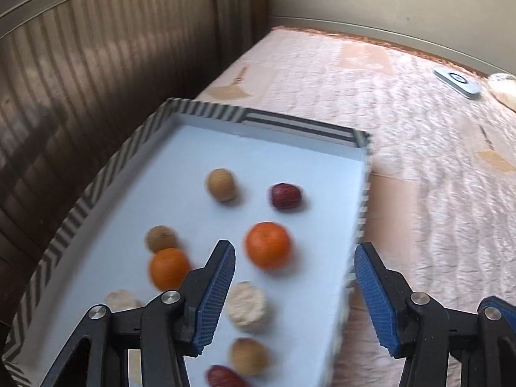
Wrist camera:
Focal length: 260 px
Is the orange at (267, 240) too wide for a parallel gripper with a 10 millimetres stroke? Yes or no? Yes
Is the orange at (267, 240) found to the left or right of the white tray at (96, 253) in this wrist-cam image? Right
